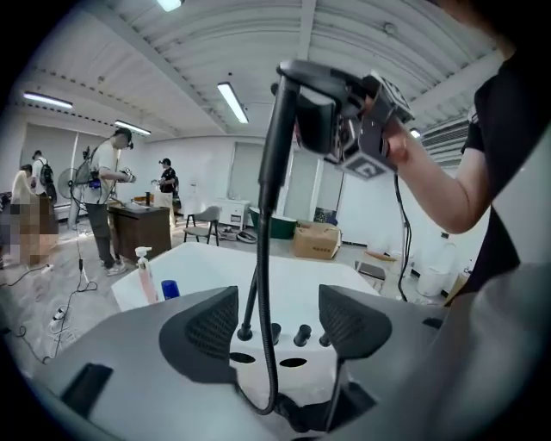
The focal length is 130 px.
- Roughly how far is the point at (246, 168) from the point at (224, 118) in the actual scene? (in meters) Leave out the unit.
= 1.564
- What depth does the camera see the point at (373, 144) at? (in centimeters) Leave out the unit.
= 11.2
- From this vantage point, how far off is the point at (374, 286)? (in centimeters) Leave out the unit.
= 151.1
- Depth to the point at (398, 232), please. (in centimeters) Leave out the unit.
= 298.1
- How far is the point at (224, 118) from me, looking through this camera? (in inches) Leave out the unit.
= 108.9
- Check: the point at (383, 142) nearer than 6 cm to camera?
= no
